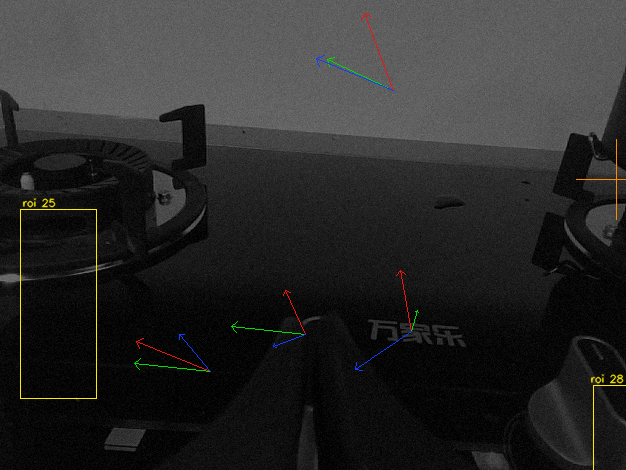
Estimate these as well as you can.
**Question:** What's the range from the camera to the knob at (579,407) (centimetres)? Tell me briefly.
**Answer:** Depth: 17.7 centimetres.

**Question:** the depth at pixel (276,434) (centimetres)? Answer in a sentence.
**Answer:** Pixel (276,434) sits about 6.8 centimetres away.

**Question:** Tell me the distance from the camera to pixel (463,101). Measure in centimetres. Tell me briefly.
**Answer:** About 54.3 centimetres.

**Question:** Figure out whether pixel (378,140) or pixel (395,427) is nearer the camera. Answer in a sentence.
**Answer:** The nearer one is pixel (395,427).

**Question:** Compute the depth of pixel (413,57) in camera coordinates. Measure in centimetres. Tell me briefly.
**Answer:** 52.3 centimetres.

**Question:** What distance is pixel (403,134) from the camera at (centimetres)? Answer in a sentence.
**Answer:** The depth is 56.0 centimetres.

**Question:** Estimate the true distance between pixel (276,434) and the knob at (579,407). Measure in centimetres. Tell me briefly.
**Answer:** About 15.4 centimetres.

